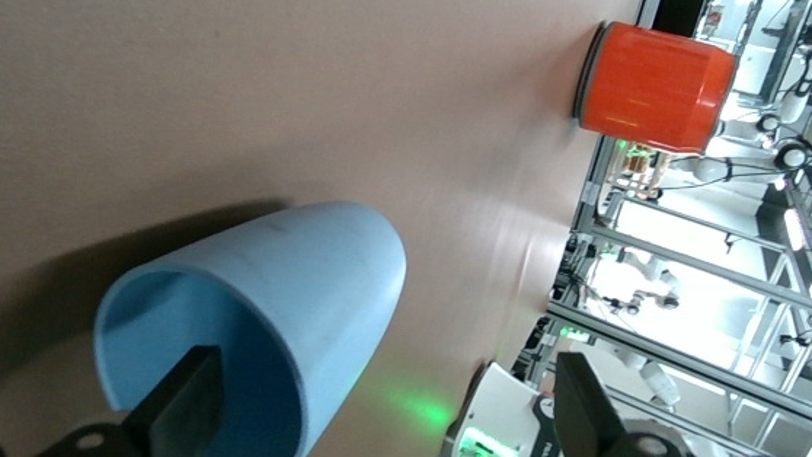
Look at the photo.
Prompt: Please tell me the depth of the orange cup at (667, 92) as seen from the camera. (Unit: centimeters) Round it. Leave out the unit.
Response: 79

